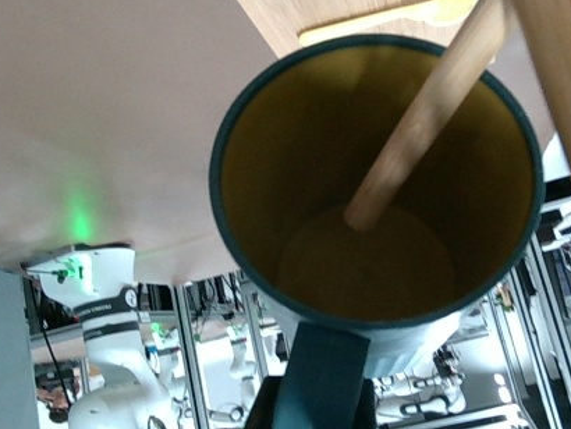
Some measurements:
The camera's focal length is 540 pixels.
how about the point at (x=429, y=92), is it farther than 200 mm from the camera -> No
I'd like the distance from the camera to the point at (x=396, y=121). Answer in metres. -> Approximately 0.166 m.
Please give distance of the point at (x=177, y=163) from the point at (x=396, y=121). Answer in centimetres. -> Roughly 69.7 cm.
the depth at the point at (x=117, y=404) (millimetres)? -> Approximately 1097 mm.
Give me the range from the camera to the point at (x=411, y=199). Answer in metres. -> Depth: 0.193 m.
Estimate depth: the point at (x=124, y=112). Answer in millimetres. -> Roughly 648 mm.
